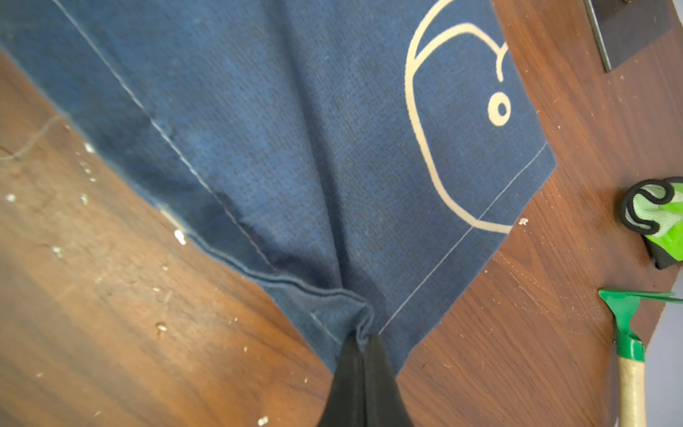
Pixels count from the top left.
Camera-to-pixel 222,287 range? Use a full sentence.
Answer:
Looking through the camera, pixel 222,287 is about 11.9 centimetres away.
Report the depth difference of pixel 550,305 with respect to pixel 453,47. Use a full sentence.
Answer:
The depth gap between pixel 453,47 and the farther pixel 550,305 is 6.9 centimetres.
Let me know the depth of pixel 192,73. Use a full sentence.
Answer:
Pixel 192,73 sits 8.1 centimetres from the camera.
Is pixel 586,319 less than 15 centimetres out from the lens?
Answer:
No
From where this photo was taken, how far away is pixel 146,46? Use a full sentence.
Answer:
The depth of pixel 146,46 is 7.7 centimetres.
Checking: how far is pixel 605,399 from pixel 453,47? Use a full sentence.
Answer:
The distance from pixel 605,399 to pixel 453,47 is 32.8 centimetres.
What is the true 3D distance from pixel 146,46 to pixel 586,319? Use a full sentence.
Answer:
The direct distance between pixel 146,46 and pixel 586,319 works out to 35.1 centimetres.
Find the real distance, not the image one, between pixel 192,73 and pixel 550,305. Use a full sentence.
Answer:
Pixel 192,73 and pixel 550,305 sit about 28.6 centimetres from each other.
